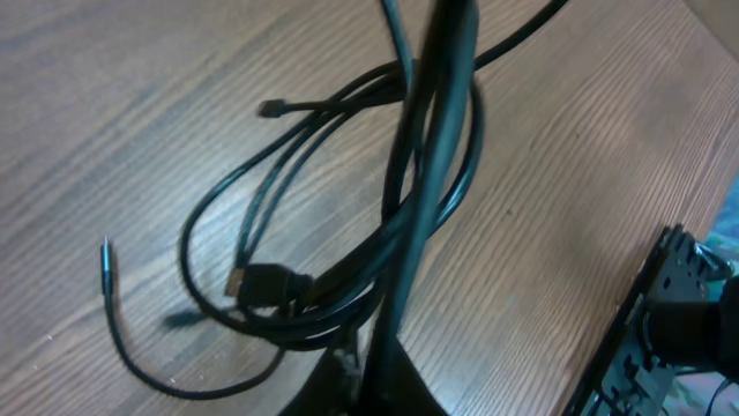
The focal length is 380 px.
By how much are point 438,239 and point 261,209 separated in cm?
17.2

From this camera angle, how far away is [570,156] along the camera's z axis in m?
0.46

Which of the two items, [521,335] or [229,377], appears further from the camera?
[521,335]

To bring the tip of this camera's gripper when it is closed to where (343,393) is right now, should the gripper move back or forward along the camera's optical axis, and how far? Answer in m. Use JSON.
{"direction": "back", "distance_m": 0.033}

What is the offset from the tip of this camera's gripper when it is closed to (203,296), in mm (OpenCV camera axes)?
(-133, 36, 204)

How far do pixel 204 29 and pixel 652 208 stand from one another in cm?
57.0

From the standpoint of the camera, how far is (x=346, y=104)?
1.256 ft

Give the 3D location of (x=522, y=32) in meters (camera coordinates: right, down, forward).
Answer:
(0.201, -0.233, 0.494)

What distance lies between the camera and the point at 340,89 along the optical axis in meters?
0.39

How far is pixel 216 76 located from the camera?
350 mm

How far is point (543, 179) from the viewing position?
1.440 feet

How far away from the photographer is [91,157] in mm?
300

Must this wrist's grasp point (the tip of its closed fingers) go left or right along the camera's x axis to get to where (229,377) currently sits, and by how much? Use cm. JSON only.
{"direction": "left", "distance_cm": 10.9}

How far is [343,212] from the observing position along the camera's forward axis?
0.35 meters

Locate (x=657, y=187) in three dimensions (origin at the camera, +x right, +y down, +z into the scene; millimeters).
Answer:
(384, -28, 498)

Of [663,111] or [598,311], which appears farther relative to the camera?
[663,111]

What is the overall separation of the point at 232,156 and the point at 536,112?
36.0cm

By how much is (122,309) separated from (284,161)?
6.87 inches

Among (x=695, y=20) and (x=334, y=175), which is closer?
(x=334, y=175)

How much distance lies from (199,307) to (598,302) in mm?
412

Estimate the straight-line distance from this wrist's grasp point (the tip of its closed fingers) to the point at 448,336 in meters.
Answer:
0.28

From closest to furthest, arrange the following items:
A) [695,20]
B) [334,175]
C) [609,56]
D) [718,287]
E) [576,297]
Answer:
[334,175] → [576,297] → [718,287] → [609,56] → [695,20]

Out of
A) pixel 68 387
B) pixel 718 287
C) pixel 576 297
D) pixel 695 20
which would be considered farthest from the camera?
pixel 695 20

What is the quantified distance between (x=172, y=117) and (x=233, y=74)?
0.231ft

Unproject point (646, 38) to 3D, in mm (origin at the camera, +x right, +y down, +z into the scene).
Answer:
(429, -265, 578)

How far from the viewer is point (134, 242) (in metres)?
0.29

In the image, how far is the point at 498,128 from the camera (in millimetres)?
438
